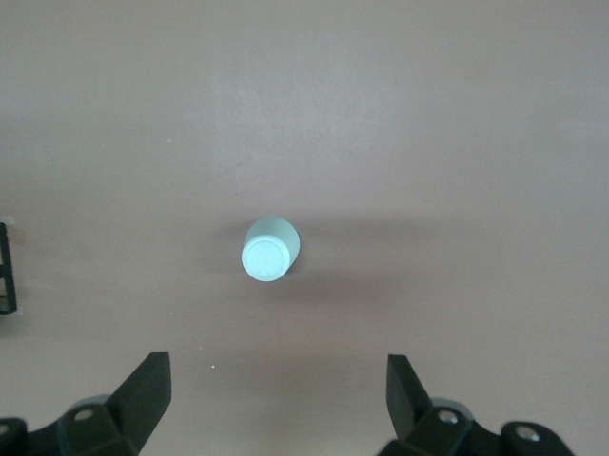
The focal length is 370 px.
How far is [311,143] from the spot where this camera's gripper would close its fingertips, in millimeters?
359

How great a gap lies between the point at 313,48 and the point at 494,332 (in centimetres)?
46.1

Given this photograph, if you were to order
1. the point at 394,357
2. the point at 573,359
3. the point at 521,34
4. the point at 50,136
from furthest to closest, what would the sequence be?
the point at 573,359, the point at 50,136, the point at 521,34, the point at 394,357

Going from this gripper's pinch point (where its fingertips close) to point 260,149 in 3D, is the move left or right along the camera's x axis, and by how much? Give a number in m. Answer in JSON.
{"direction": "left", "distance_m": 0.050}

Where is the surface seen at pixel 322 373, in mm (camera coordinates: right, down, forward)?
(22, 212, 539)

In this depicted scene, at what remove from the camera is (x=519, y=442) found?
0.09 m

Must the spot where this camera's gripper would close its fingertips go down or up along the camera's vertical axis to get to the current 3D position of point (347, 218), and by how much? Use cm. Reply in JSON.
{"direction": "up", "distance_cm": 7.4}

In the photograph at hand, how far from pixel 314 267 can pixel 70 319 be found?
362 mm

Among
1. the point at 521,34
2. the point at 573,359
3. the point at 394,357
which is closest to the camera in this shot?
the point at 394,357

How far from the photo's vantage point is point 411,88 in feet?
1.52

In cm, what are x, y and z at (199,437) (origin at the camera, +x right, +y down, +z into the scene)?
(-16.6, 32.1, 56.2)

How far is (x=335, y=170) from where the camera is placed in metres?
0.48

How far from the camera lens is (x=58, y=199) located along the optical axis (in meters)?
0.50

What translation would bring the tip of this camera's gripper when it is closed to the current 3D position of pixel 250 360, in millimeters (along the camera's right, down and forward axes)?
(-71, 132, 373)

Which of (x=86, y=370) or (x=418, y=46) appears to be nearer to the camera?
(x=418, y=46)

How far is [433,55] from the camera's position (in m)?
0.46

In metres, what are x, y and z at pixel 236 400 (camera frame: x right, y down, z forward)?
(-0.106, 0.257, 0.549)

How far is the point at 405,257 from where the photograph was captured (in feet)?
1.66

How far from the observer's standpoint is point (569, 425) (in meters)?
0.55

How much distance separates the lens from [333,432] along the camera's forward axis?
1.829 feet

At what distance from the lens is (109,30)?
457mm

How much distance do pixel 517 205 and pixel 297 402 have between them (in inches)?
16.51

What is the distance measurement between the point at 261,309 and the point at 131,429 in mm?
407

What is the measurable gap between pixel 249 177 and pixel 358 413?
38.5 cm

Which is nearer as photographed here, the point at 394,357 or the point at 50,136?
the point at 394,357

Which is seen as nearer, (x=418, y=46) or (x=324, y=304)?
(x=418, y=46)

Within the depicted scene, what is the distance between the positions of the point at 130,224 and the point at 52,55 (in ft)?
0.76
